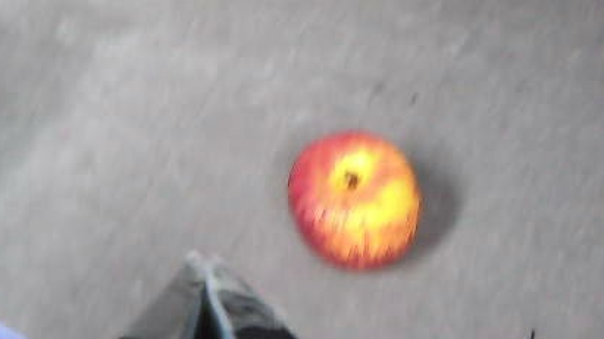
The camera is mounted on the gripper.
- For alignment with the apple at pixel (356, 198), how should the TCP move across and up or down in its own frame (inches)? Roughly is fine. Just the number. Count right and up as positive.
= [3, -3]
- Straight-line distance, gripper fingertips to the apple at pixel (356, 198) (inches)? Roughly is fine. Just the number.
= 9
